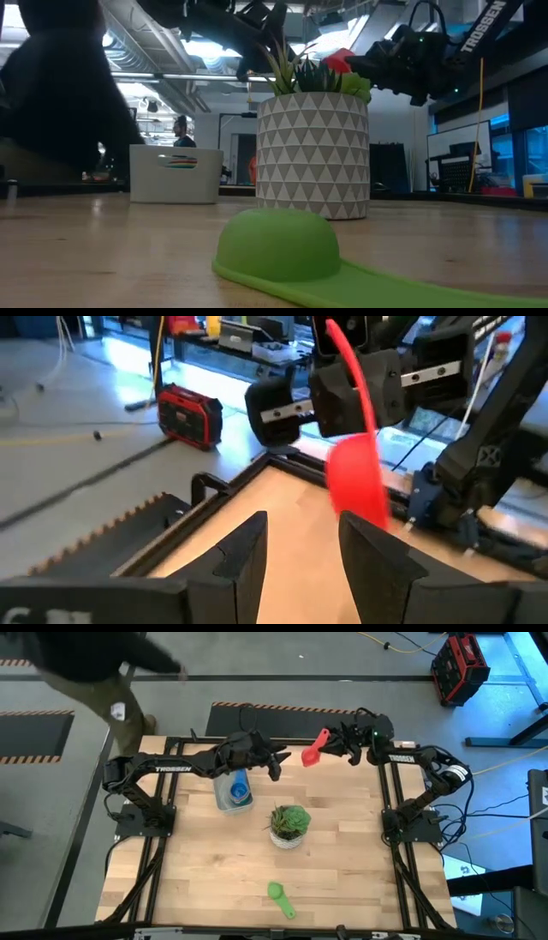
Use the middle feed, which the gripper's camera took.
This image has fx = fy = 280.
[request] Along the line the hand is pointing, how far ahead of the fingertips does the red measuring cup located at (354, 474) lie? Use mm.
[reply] About 47 mm
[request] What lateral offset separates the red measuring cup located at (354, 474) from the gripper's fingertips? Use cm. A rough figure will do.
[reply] 3 cm to the right
